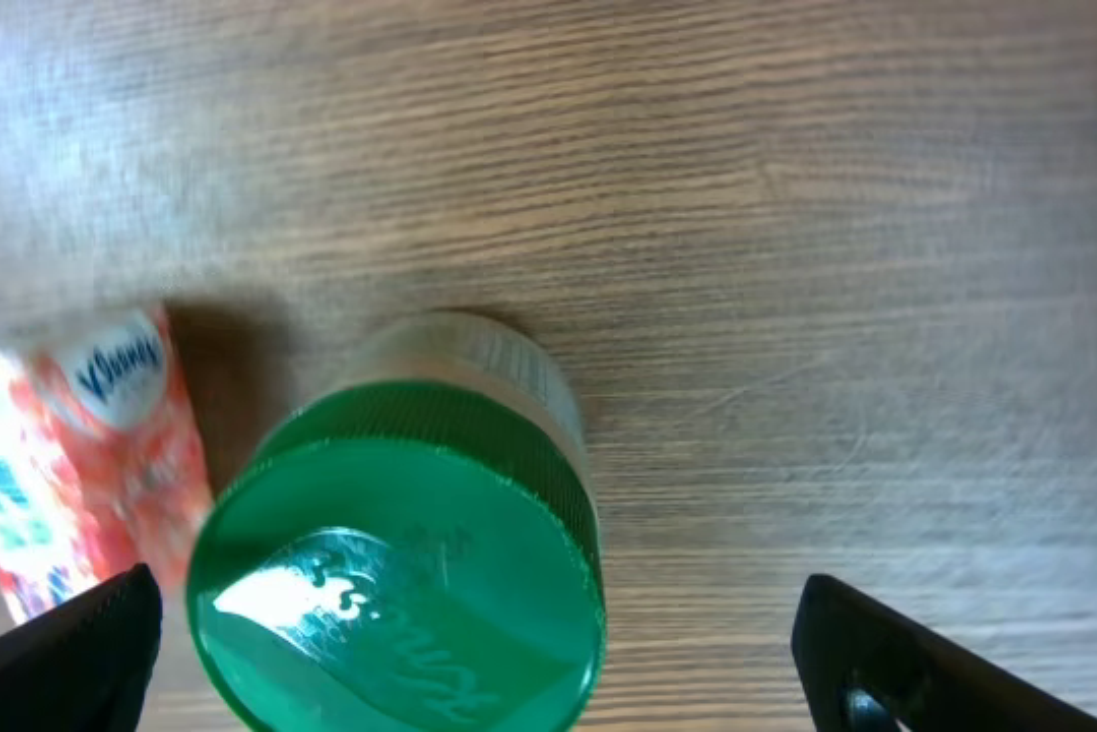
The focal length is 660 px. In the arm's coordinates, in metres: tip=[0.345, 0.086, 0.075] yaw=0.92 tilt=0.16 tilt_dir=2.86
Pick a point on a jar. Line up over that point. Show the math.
Jar: at (399, 550)
Going straight down, the gripper lands at: (475, 603)
Gap right in the image: about -0.012 m
Gap up in the image: about 0.009 m
Image right, in the arm's axes = (cos(yaw), sin(yaw)) = (cos(0.92), sin(0.92)) = (0.606, 0.796)
Image up, in the arm's axes = (-sin(yaw), cos(yaw)) = (-0.796, 0.606)
Move = gap right * image right + gap up * image up = -0.012 * (0.606, 0.796) + 0.009 * (-0.796, 0.606) = (-0.014, -0.004) m
Goal = tip + move = (0.345, 0.086) + (-0.014, -0.004) = (0.331, 0.082) m
Length of the move = sqrt((-0.014)^2 + (-0.004)^2) = 0.015 m
Already lined up (within 0.02 m)? 0.015 < 0.02, so yes
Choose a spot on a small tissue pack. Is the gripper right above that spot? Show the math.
Small tissue pack: at (66, 478)
Going straight down, the gripper lands at: (475, 603)
Gap right in the image: about -0.089 m
Gap up in the image: about -0.001 m
Image right, in the arm's axes = (cos(yaw), sin(yaw)) = (cos(0.92), sin(0.92)) = (0.606, 0.796)
Image up, in the arm's axes = (-sin(yaw), cos(yaw)) = (-0.796, 0.606)
Move = gap right * image right + gap up * image up = -0.089 * (0.606, 0.796) + (-0.001) * (-0.796, 0.606) = (-0.053, -0.071) m
Goal = tip + move = (0.345, 0.086) + (-0.053, -0.071) = (0.292, 0.015) m
Length of the move = sqrt((-0.053)^2 + (-0.071)^2) = 0.089 m
Lined up (within 0.02 m)? 0.089 >= 0.02, so no
